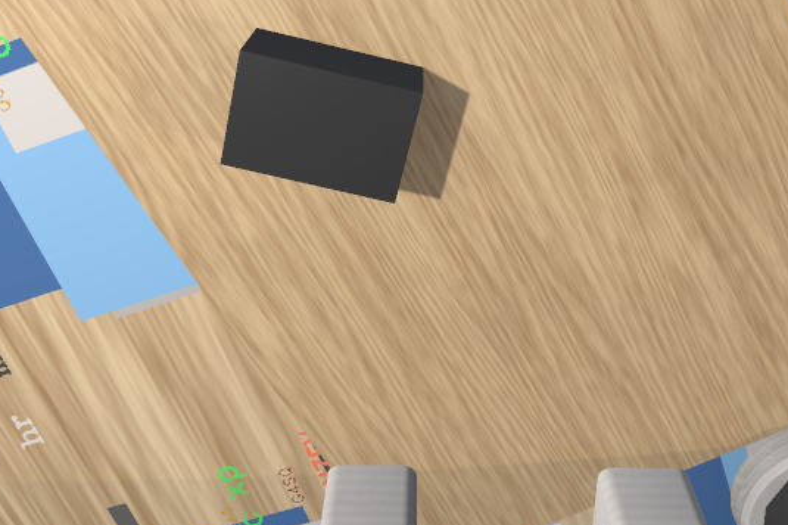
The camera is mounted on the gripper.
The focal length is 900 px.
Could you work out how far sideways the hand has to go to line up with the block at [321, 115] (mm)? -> 50 mm left.
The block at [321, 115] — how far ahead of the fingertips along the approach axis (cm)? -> About 25.3 cm.
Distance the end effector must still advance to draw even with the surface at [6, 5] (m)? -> About 0.291 m.
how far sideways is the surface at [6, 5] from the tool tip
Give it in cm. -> 18.8 cm left.
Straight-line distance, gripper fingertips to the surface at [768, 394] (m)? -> About 0.385 m.
